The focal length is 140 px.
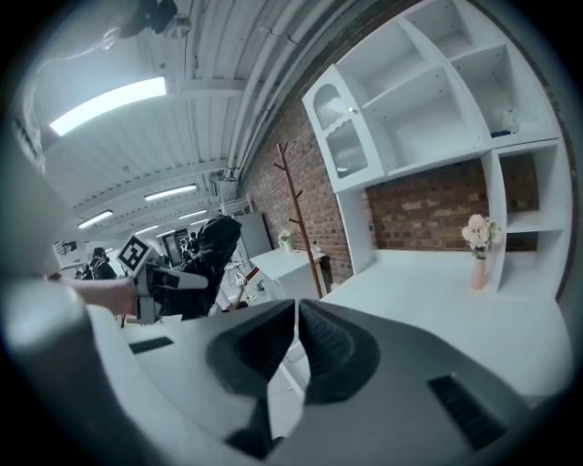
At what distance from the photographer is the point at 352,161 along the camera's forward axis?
22.73 inches

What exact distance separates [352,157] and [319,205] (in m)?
0.735

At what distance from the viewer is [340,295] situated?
63.8 centimetres

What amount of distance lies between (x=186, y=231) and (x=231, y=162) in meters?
3.386

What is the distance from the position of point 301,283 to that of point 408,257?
896mm

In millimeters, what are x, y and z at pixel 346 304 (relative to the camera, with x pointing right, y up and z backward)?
(214, -324, -559)

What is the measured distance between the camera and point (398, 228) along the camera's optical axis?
75.3 centimetres

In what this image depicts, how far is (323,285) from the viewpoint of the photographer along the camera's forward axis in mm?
1374

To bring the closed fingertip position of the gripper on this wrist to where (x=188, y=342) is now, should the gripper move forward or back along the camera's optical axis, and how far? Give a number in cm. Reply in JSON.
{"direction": "back", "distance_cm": 6.6}

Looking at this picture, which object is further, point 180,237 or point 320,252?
point 180,237

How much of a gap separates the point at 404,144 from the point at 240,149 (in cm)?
217.6

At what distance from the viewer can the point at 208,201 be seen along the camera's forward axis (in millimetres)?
4088

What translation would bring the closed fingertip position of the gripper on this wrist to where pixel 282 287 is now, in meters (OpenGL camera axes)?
(-0.129, -0.424, -1.035)

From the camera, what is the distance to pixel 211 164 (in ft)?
7.990

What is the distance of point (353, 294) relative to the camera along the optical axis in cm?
61.2

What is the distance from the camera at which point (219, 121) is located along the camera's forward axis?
4.946 feet

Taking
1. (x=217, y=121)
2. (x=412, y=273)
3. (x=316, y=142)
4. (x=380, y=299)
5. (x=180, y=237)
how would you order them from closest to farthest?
1. (x=380, y=299)
2. (x=412, y=273)
3. (x=316, y=142)
4. (x=217, y=121)
5. (x=180, y=237)

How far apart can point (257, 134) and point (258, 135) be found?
8.4 cm

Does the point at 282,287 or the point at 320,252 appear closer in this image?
the point at 282,287

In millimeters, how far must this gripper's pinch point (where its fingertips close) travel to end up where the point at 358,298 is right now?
605

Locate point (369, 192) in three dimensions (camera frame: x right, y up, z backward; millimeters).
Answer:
(473, 265, -847)

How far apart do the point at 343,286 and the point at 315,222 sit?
2.669ft

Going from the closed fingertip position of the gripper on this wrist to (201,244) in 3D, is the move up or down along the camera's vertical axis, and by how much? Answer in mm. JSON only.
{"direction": "up", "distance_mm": 28}

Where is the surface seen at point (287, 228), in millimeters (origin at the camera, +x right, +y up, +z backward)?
(-160, 46, -1967)

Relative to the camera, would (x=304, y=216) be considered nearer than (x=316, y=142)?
No

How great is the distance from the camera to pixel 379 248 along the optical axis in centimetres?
90.1

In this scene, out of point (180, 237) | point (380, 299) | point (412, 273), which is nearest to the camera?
point (380, 299)
